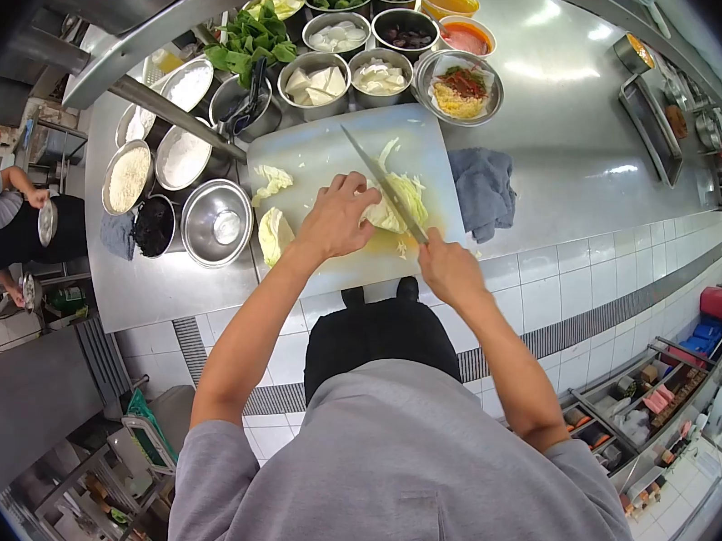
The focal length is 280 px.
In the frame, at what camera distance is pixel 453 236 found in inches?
20.09

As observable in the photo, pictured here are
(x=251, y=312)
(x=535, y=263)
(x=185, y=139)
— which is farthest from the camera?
(x=535, y=263)

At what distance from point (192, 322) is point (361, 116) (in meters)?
1.586

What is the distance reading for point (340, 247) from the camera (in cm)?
39.0

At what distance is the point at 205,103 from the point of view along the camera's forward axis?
1.518ft

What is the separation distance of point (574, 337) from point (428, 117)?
1.828 meters

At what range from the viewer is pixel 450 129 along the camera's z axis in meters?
0.546

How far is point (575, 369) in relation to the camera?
56.03 inches

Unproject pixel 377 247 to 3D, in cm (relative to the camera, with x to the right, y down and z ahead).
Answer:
(3.1, -4.3, 52.2)

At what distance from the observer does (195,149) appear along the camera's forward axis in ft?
1.648

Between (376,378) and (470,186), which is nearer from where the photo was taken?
(376,378)

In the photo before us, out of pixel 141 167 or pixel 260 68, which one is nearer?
pixel 260 68

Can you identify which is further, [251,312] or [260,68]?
[260,68]

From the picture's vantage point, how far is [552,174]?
522mm

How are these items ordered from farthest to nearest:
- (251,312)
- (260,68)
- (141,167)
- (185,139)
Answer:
(185,139)
(141,167)
(260,68)
(251,312)

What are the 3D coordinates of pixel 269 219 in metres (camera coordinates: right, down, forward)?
(-0.162, -0.090, 0.471)

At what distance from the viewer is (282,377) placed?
147.9 centimetres

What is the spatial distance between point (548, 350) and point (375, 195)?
1766 mm

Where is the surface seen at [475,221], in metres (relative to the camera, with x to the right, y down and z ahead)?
(0.229, -0.100, 0.523)

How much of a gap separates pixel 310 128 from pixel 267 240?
0.240m

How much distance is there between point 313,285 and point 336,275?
2.03 inches

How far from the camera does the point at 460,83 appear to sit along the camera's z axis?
1.419ft

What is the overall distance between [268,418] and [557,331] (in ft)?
6.319
